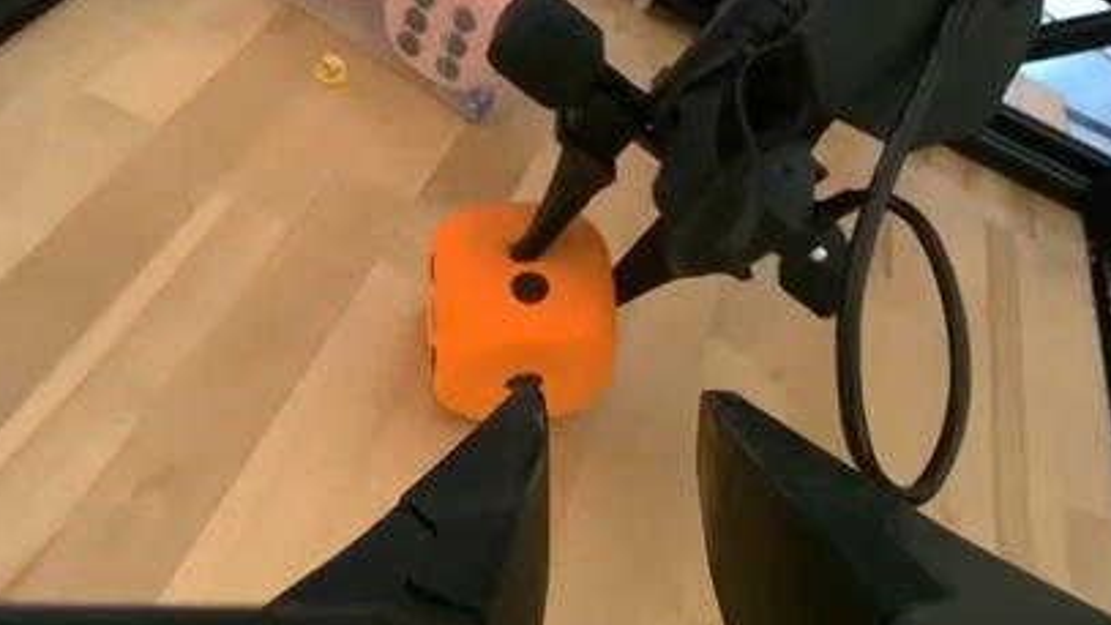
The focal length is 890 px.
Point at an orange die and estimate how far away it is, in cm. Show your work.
Position in the image: (522, 312)
Endpoints: (427, 311), (615, 311)
Apparent size = 615 - 427 = 188 px
Actual size ≈ 8.3 cm
Distance from the camera = focal length × actual size / apparent size = 890 × 8.3 / 188 = 39.3 cm
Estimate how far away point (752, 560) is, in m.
0.085
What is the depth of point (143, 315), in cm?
41.5
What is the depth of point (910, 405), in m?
0.538
